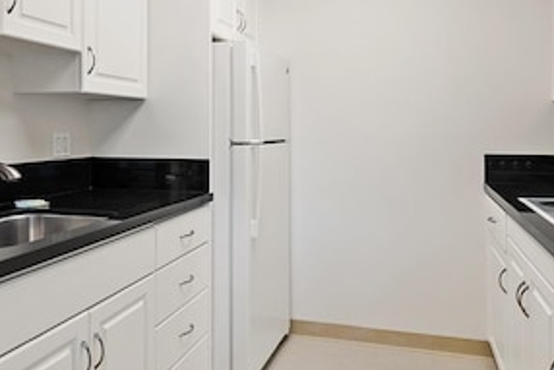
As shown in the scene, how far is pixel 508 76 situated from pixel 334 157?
1.07 meters

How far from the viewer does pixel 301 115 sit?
10.2ft

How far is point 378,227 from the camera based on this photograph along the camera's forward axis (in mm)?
3060

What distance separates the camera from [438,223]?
2.97 metres

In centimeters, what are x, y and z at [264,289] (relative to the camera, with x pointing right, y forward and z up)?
(-6, 269, -52)

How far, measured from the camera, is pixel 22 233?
1915 mm

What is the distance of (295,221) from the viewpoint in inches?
126

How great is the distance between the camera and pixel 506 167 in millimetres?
2834

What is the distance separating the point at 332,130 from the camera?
3.07 m

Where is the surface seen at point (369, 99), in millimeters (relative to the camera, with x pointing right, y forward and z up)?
(545, 2998, 518)

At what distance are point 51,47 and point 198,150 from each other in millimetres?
800

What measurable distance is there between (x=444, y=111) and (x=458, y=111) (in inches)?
2.9

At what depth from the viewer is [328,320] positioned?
10.5 feet

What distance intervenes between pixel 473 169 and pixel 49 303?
7.59 feet

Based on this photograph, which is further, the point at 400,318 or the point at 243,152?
the point at 400,318

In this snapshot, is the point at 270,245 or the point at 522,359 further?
the point at 270,245

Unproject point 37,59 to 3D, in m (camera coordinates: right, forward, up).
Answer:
(-0.98, 2.05, 0.52)

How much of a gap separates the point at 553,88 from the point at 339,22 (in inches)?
48.3

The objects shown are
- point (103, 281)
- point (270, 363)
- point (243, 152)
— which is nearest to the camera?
point (103, 281)

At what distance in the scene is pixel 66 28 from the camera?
189cm

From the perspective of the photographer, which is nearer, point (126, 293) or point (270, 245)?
point (126, 293)

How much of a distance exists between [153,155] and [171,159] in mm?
92

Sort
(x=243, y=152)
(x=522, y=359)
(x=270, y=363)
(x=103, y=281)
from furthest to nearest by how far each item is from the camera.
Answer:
1. (x=270, y=363)
2. (x=243, y=152)
3. (x=522, y=359)
4. (x=103, y=281)
